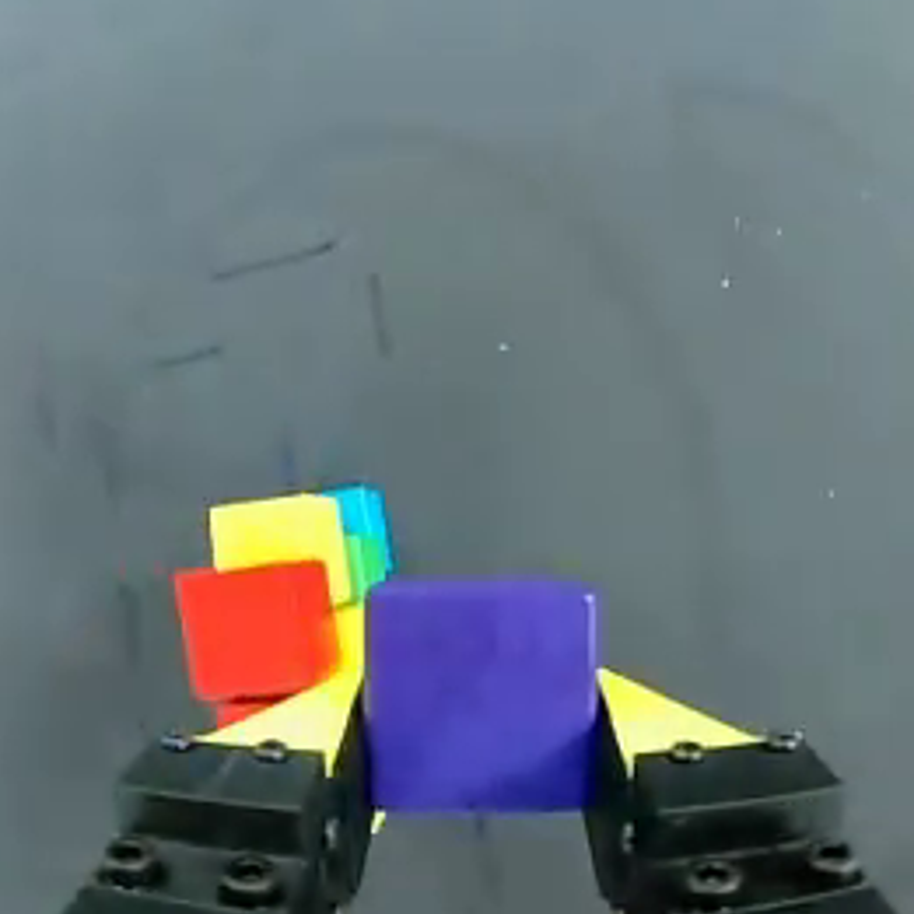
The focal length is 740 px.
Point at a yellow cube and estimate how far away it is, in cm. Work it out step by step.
Position in the image: (281, 527)
Edges: (211, 549), (344, 549)
Apparent size = 344 - 211 = 133 px
Physical size ≈ 3.7 cm
Distance = focal length * physical size / apparent size = 740 * 3.7 / 133 = 20.6 cm
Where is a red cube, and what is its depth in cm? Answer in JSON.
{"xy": [257, 621], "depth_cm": 15.7}
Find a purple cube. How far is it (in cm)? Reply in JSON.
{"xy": [478, 663], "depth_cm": 10.2}
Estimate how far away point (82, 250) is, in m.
0.313
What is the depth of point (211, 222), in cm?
30.9
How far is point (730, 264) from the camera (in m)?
0.286
